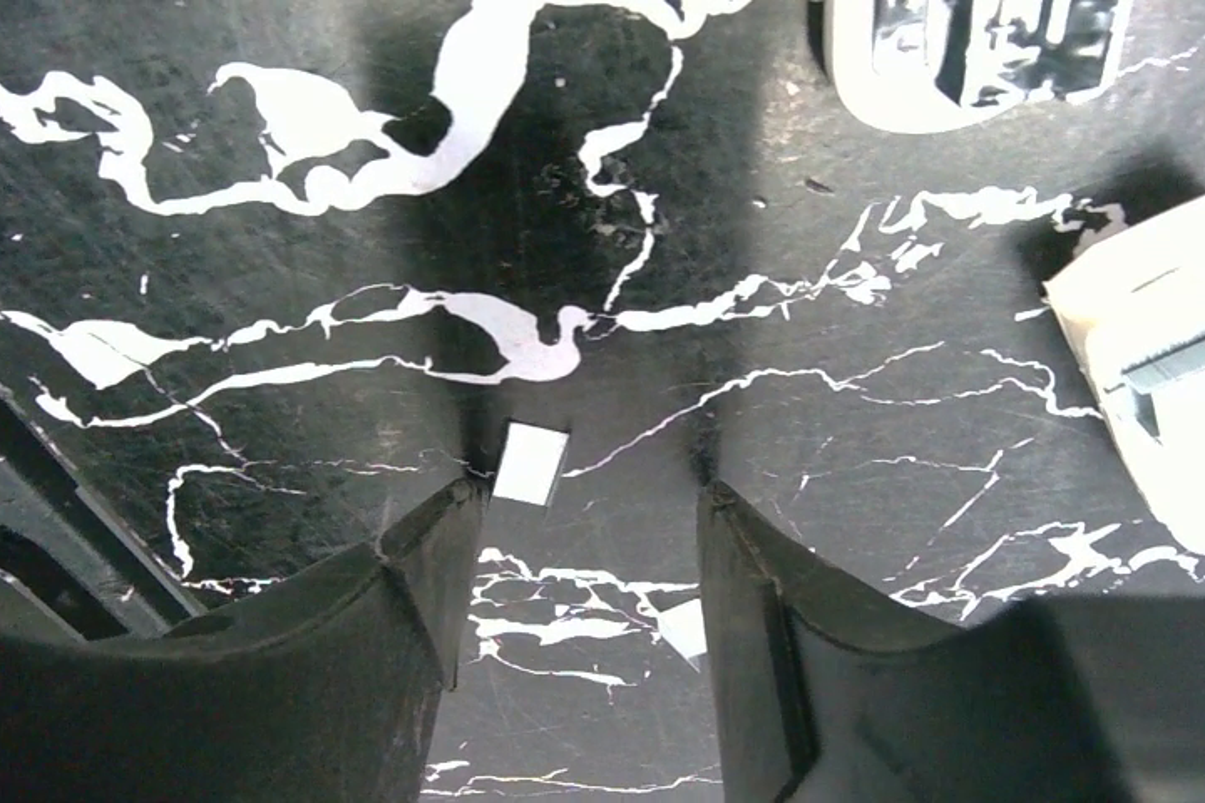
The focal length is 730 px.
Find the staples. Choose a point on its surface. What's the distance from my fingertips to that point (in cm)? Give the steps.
Where the fingertips would meet: at (583, 495), depth ≈ 14.9 cm
Staples: at (529, 464), depth ≈ 14.8 cm
Ahead = object depth − fingertip depth = 14.8 − 14.9 = -0.1 cm
Right of the fingertips ≈ -1.1 cm
Down from the fingertips ≈ -0.6 cm
Straight-line distance = √(ahead² + right² + down²) = √((-0.1)² + (-1.1)² + (-0.6)²) = 1.3 cm
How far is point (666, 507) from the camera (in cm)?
15.8
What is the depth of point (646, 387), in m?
0.137
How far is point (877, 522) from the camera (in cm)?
16.2
